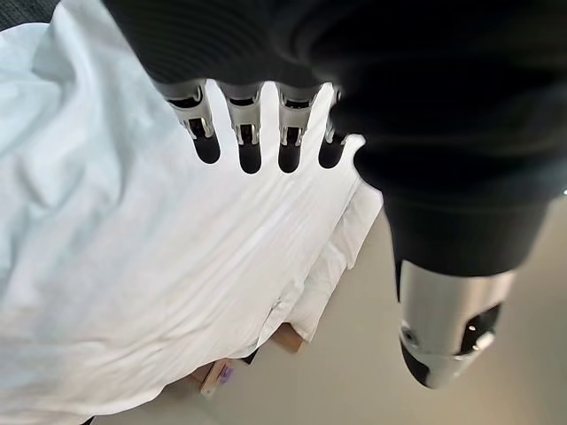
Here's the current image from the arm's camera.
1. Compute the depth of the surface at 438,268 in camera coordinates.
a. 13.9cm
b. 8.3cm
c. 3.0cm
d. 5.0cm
b
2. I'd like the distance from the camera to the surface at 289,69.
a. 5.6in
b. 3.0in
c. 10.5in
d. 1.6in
b
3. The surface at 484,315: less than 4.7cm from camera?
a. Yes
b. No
b
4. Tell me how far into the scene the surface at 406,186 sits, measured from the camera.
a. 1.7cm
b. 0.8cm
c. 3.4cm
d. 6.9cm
d
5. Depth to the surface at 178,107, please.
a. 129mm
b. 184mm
a
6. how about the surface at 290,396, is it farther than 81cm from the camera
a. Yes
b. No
a
